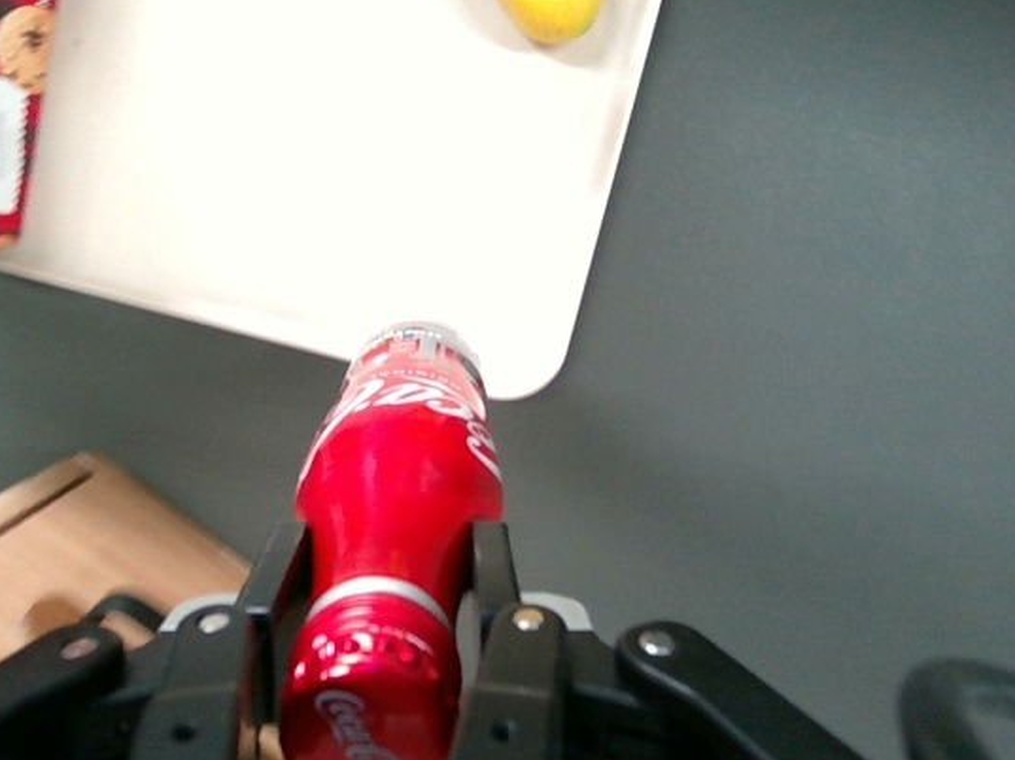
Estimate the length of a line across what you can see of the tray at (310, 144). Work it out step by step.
Actual span ≈ 32.3 cm
Edges: (59, 18), (617, 162)
Span in pixels = √((617 − 59)² + (162 − 18)²) = 576 px
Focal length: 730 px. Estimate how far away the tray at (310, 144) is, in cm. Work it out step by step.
Depth = focal length × actual span ÷ span in pixels = 730 × 32.3 ÷ 576 = 40.9 cm
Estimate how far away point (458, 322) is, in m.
0.413
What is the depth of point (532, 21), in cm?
35.8
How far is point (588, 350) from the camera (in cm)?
41.0
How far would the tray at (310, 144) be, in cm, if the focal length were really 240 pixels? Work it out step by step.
Depth = focal length × actual span ÷ span in pixels = 240 × 32.3 ÷ 576 = 13.5 cm
